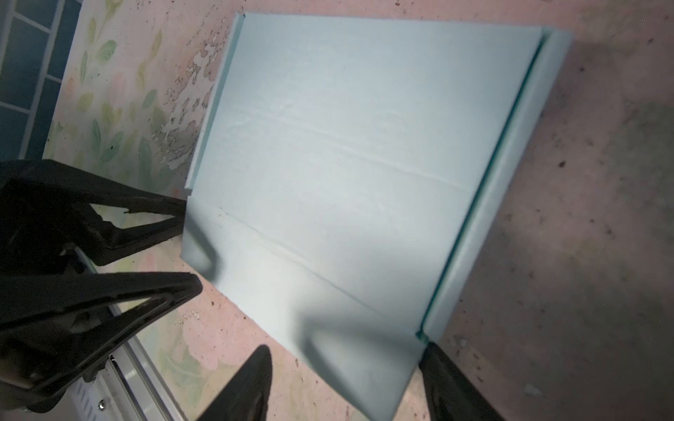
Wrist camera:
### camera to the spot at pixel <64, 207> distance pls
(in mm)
Roughly 127 mm from the viewpoint.

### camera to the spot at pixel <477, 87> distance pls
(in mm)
Roughly 81 mm from the viewpoint.

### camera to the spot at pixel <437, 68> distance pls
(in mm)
Roughly 87 mm from the viewpoint.

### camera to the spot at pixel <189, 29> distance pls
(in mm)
Roughly 226 mm from the viewpoint.

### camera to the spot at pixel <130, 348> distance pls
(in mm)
Roughly 237 mm from the viewpoint.

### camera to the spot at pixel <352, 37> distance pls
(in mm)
Roughly 102 mm from the viewpoint.

